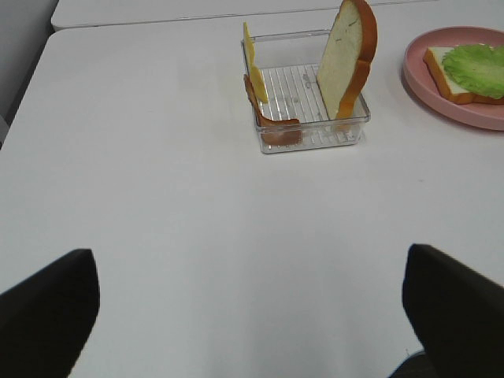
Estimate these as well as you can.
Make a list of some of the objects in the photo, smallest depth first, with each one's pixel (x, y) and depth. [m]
- bread slice: [344, 67], 0.463 m
- green lettuce: [479, 69], 0.516 m
- yellow cheese slice: [256, 78], 0.540 m
- bread slice: [433, 56], 0.555 m
- pink plate: [417, 76], 0.555 m
- clear plastic basket: [287, 63], 0.593 m

